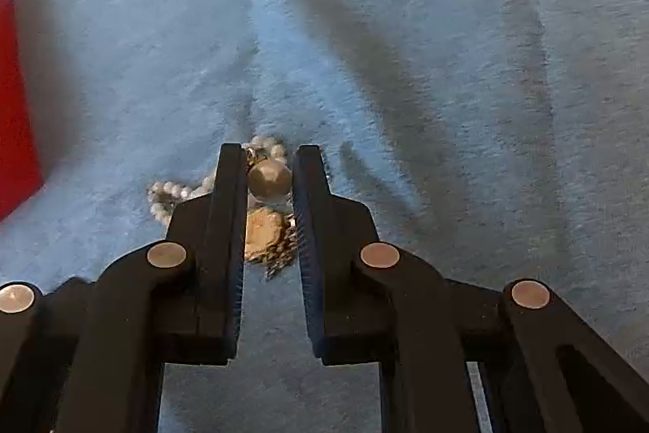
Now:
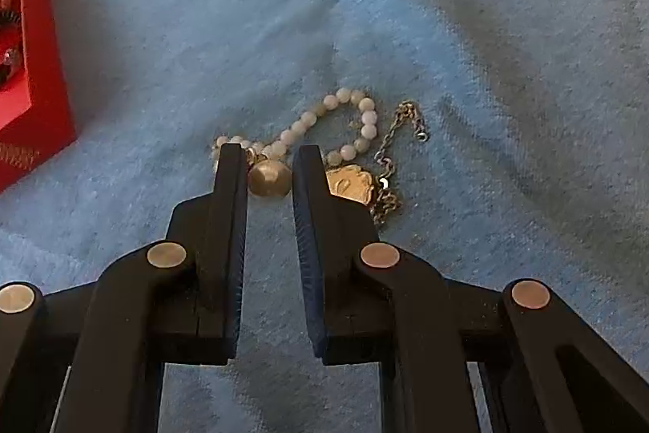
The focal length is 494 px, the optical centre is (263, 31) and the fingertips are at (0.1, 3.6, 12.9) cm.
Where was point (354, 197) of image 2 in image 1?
[263, 237]
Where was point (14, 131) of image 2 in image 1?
out of view
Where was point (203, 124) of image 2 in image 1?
[144, 171]
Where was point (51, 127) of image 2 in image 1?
[21, 176]
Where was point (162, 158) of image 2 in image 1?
[111, 202]
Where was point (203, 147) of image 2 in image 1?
[143, 191]
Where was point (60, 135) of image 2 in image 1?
[29, 183]
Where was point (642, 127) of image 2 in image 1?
[539, 163]
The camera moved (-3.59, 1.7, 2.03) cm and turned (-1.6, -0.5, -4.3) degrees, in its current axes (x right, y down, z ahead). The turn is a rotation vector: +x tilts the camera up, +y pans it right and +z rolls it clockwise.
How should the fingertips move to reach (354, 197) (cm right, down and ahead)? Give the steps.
Same point in image 1: (263, 237)
Lens distortion: small
With the camera's turn undone = (263, 237) rotated by (1.6, 0.5, 4.3) degrees = (253, 221)
Parallax in x = 253 - 354 = -101 px
Pixels from centre = 253 - 263 = -10 px
Depth = (focal length * move right - pixels from centre * move ahead) / parallax = (494 * (-3.59) - (-10) * 2.03) / (-101) = (-1773.46 - (-20.3)) / (-101) = -1753.16 / (-101) = 17.4 cm
Right of the camera: about 3.4 cm
Down from the camera: about 6.1 cm
From the fingertips = (right, down, depth) - fingertips = (3.4, 6.1, 17.4) - (0.1, 3.6, 12.9) = (3.3, 2.5, 4.5) cm
Is that point where the fingertips would close? no
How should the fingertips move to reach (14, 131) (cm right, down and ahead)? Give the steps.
Same point in image 1: out of view, so can't triangulate
Estimated depth: about 22.6 cm
Right of the camera: about -12.7 cm
Down from the camera: about 5.1 cm
From the fingertips = (right, down, depth) - fingertips = (-12.7, 5.1, 22.6) - (0.1, 3.6, 12.9) = (-12.8, 1.5, 9.7) cm
Is that point where the fingertips would close? no
